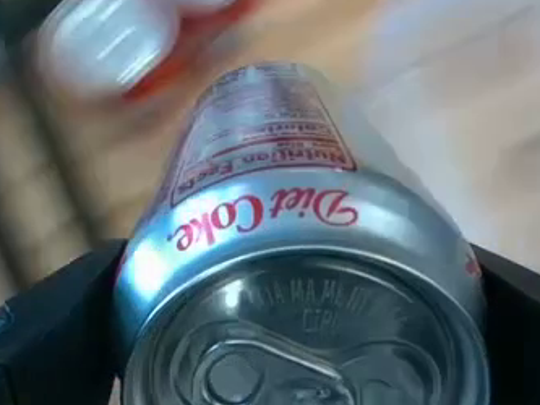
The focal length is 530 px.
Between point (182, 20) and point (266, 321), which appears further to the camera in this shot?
point (182, 20)

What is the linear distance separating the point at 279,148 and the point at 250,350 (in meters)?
0.033

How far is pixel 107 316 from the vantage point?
8.7cm

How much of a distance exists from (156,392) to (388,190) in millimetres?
47

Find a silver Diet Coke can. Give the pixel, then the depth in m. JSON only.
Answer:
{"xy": [279, 282], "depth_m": 0.076}

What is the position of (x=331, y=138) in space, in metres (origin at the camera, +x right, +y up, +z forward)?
(0.011, 0.011, 0.094)

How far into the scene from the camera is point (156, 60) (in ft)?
0.913

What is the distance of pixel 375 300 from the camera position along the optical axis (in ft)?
0.253

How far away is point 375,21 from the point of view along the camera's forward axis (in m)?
0.447

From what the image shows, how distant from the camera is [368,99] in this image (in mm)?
436

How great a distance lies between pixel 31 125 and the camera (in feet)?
1.188

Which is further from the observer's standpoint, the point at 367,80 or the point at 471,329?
the point at 367,80

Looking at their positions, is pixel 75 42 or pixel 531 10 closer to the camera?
pixel 75 42

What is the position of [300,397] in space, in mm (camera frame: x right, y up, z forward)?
(4, -29, 81)

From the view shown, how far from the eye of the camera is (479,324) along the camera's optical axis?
81 mm

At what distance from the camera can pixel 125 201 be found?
1.228 ft

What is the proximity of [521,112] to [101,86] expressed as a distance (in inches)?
14.56

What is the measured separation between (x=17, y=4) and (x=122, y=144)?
0.429 feet
